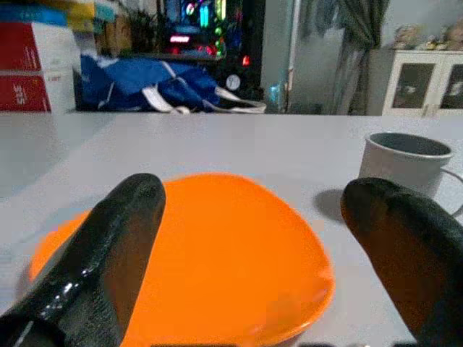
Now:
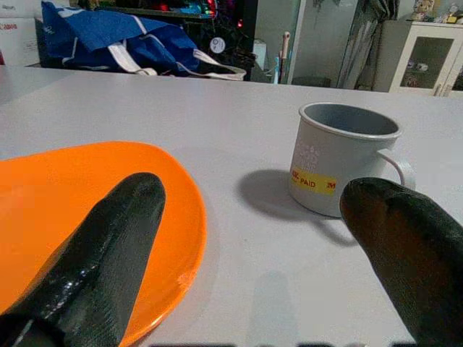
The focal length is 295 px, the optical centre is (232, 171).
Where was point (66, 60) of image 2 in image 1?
[102, 104]
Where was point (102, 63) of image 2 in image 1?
[136, 105]
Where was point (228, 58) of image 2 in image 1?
[243, 93]
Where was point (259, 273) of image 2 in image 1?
[367, 267]
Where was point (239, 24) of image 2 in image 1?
[246, 62]
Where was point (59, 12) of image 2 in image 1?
[98, 63]
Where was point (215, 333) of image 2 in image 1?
[358, 310]
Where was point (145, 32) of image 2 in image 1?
[174, 76]
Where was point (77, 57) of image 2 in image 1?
[113, 101]
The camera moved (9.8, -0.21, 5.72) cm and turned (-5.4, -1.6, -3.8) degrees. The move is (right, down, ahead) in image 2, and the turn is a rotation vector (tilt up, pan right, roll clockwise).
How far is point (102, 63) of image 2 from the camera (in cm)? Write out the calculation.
Match in image 1: (136, 105)
Lens distortion: small
Corrected for the turn = (136, 105) rotated by (5.4, 1.6, 3.8) degrees = (148, 70)
Parallax in x = 148 - 102 = 46 px
Pixels from centre = 148 - 232 = -84 px
Depth = (focal length * move right - pixels from centre * move ahead) / parallax = (295 * 9.8 - (-84) * 5.72) / 46 = (2891 - (-480.48)) / 46 = 3371.48 / 46 = 73.3 cm
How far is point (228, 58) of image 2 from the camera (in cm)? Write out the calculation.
Match in image 1: (243, 93)
Lens distortion: small
Corrected for the turn = (243, 93) rotated by (5.4, 1.6, 3.8) degrees = (258, 63)
Parallax in x = 258 - 228 = 30 px
Pixels from centre = 258 - 232 = 26 px
Depth = (focal length * move right - pixels from centre * move ahead) / parallax = (295 * 9.8 - 26 * 5.72) / 30 = (2891 - 148.72) / 30 = 2742.28 / 30 = 91.4 cm
